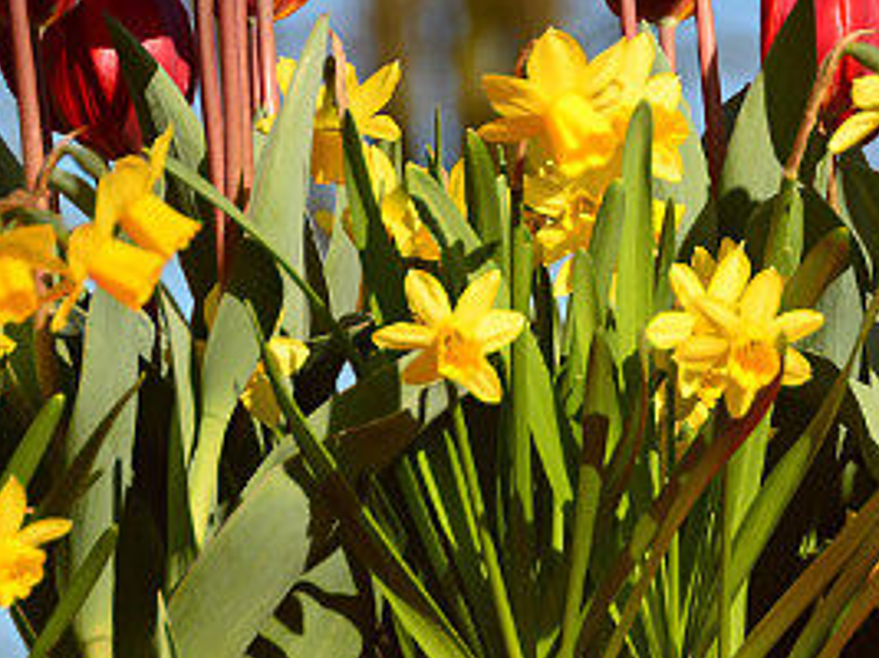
Any idea how far the tulip stem near (232, 50) is from the point at (27, 268)?
a. 0.31 metres
b. 0.21 metres
c. 0.10 metres
d. 0.15 metres
Answer: b. 0.21 metres
depth of the tulip stem near (232, 50)
a. 3.19 metres
b. 1.65 metres
c. 6.19 metres
Answer: b. 1.65 metres
The yellow daffodil near (732, 330) from the point at (534, 412), distance?
a. 0.18 metres
b. 0.09 metres
c. 0.04 metres
Answer: b. 0.09 metres
depth of the point at (27, 268)
a. 1.45 metres
b. 0.73 metres
Answer: a. 1.45 metres
How long would a straight line from the point at (775, 307) to the point at (232, 343) be?
a. 0.04 metres
b. 0.21 metres
c. 0.12 metres
d. 0.07 metres
Answer: b. 0.21 metres
the camera and the yellow daffodil near (732, 330) less than 1.2 metres apart?
a. Yes
b. No
Answer: b. No
